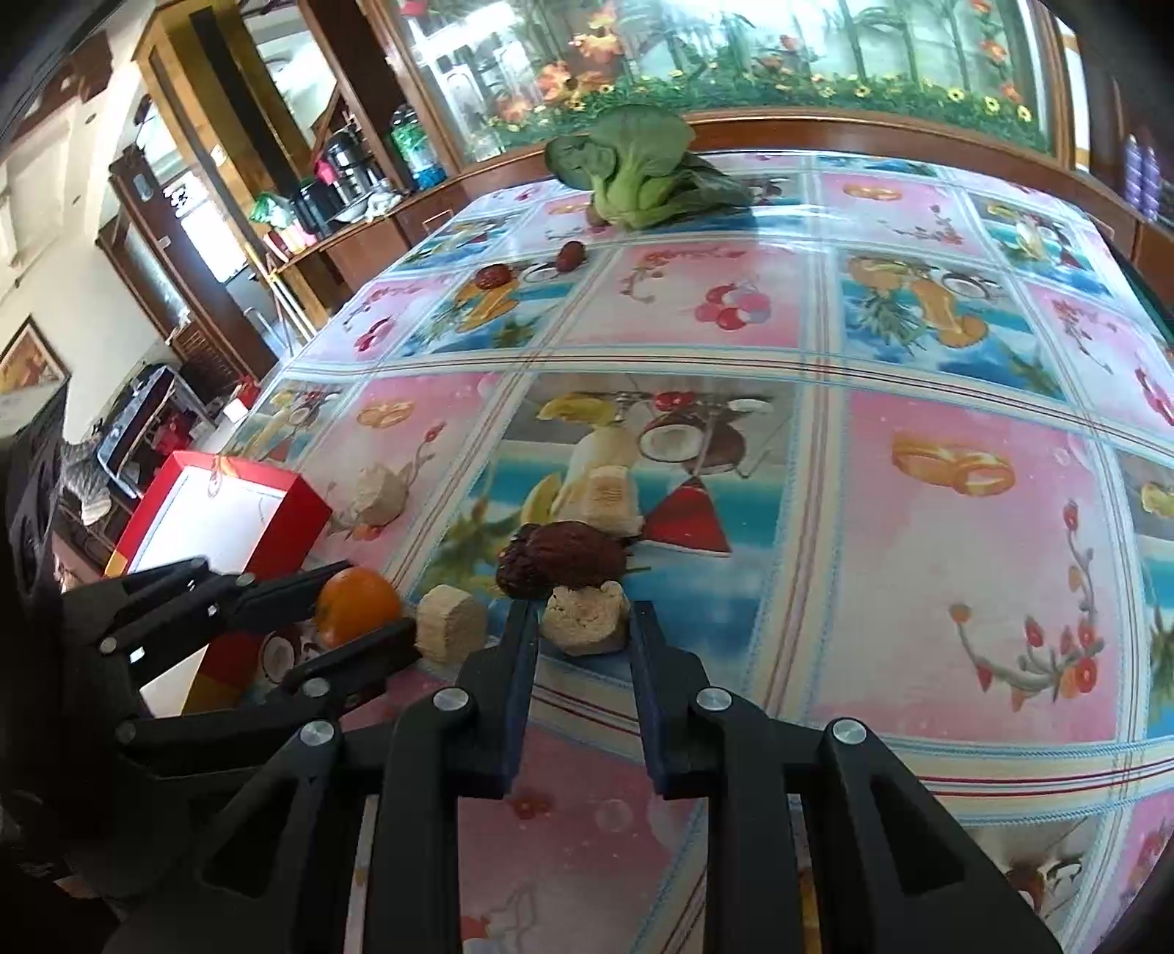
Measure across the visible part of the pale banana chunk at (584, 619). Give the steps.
Physical size ≈ 1.9 cm
Endpoints: (582, 589), (588, 655)
Apparent size = √((588 − 582)² + (655 − 589)²) = 66 px
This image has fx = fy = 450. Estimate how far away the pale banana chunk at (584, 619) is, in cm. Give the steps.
Distance = focal length × physical size / apparent size = 450 × 1.9 / 66 = 13.0 cm
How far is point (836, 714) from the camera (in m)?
0.094
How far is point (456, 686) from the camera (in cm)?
8.2
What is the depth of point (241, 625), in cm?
11.7
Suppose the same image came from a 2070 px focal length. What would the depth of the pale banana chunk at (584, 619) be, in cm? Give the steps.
Distance = focal length × physical size / apparent size = 2070 × 1.9 / 66 = 59.6 cm
